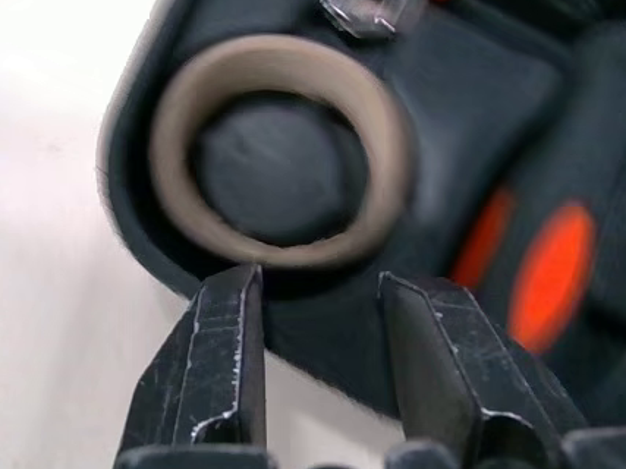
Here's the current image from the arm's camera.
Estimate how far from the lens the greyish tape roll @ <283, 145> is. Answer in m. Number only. 0.12
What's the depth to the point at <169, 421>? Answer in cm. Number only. 6
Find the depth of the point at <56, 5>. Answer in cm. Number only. 14
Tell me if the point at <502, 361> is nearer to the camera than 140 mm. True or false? True.
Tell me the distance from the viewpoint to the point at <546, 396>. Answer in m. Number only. 0.07
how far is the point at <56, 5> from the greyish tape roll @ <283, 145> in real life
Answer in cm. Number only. 7
